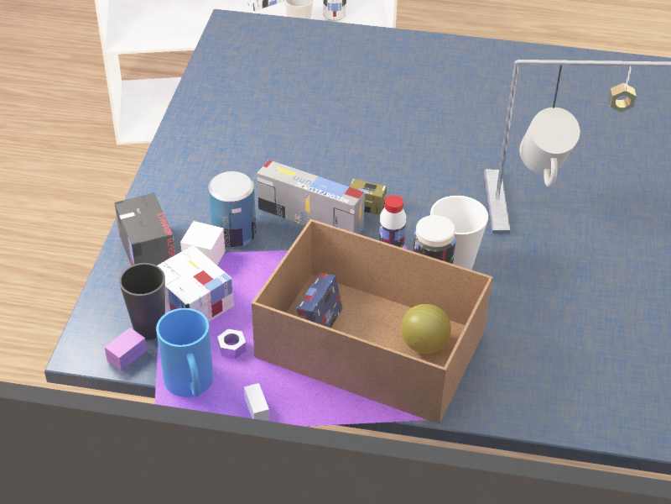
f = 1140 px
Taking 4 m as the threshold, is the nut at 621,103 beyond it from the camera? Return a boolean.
False

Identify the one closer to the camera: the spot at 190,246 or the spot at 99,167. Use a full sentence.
Of the spot at 99,167 and the spot at 190,246, the one nearer the lens is the spot at 190,246.

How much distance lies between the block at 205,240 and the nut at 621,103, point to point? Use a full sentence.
The direct distance between the block at 205,240 and the nut at 621,103 works out to 0.7 m.

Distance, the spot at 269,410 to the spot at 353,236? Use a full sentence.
The Euclidean distance from the spot at 269,410 to the spot at 353,236 measures 0.3 m.

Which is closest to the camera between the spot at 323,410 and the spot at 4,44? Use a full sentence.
Between the spot at 323,410 and the spot at 4,44, the lens is nearest to the spot at 323,410.

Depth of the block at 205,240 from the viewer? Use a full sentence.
Seen from the camera, the block at 205,240 lies at a depth of 1.8 m.

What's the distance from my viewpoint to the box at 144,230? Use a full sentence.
The box at 144,230 has a depth from the camera of 1.8 m.

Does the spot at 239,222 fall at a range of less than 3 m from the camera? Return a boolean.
True

